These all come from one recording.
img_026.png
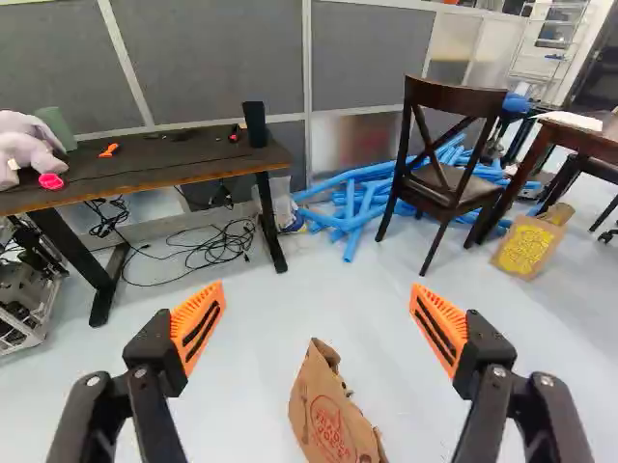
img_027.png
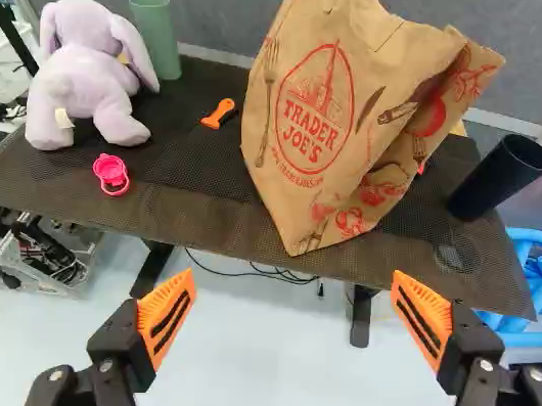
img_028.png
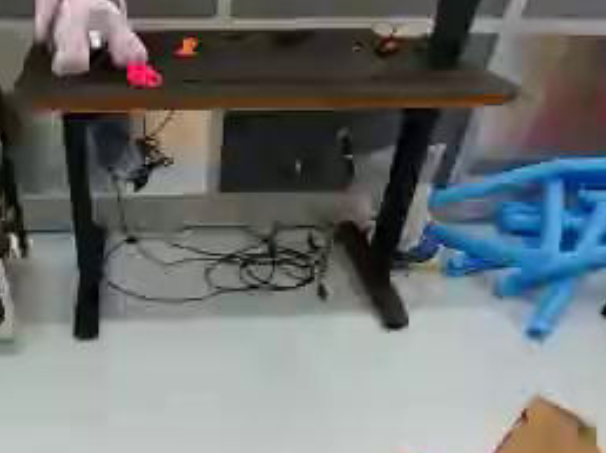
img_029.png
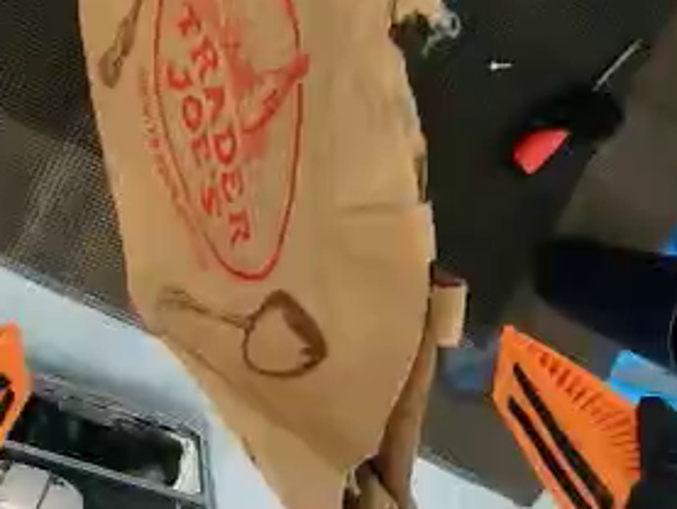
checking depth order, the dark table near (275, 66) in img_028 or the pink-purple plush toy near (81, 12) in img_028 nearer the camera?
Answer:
The pink-purple plush toy.
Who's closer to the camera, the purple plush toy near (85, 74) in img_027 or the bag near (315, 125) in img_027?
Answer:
The bag.
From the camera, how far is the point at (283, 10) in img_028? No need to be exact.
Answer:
6 ft.
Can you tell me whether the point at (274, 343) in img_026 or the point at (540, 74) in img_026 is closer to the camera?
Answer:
The point at (274, 343) in img_026.
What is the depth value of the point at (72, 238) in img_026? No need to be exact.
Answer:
3 ft.
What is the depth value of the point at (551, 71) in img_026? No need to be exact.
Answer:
14 ft.
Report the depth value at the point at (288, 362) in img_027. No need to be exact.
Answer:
3 ft.
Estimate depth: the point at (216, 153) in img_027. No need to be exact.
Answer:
2 ft.
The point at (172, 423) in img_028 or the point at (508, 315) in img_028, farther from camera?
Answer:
The point at (508, 315) in img_028.
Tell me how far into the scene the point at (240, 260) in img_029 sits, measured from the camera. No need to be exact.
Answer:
1 ft.
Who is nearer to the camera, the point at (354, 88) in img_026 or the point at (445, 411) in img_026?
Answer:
The point at (445, 411) in img_026.
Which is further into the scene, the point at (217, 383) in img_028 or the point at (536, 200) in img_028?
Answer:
The point at (536, 200) in img_028.
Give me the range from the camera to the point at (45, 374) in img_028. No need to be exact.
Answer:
4 ft.
